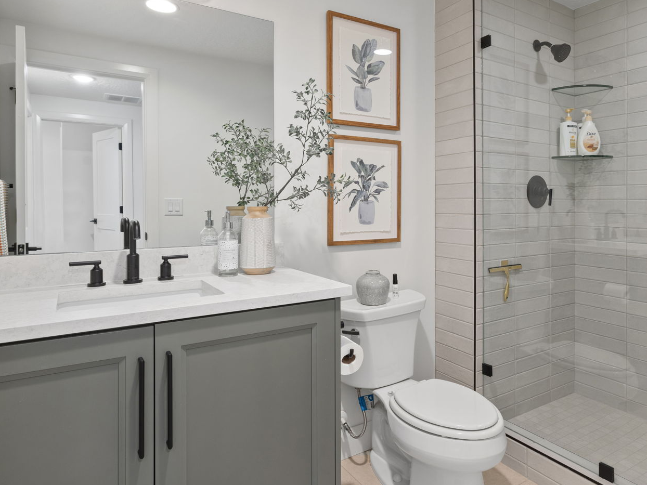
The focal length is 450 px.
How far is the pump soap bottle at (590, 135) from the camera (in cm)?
199.4
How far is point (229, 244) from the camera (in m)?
1.780
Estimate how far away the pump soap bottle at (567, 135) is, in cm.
205.7
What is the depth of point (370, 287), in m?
2.037
